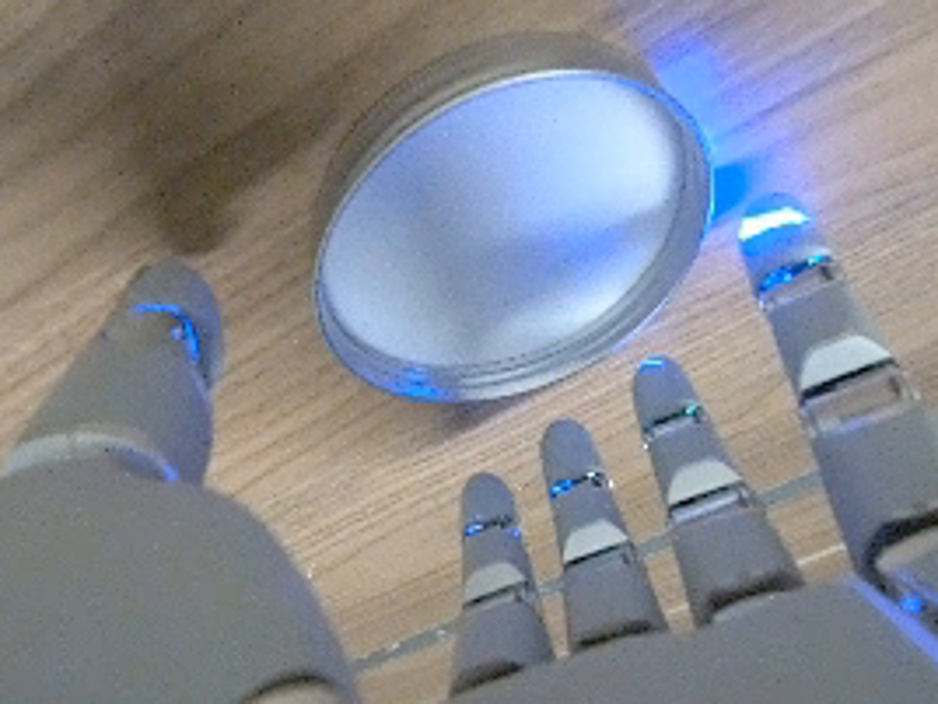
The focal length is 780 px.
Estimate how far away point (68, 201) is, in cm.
14.3
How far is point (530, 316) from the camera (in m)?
0.187
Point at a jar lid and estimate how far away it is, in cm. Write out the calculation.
Pixel: (516, 218)
Endpoints: (326, 336), (676, 103)
Span in the image = √((676 - 326)² + (336 - 103)²) = 420 px
Actual span ≈ 8.3 cm
Distance from the camera = focal length · actual span / span in the image = 780 · 8.3 / 420 = 15.4 cm
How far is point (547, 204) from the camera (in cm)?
16.0
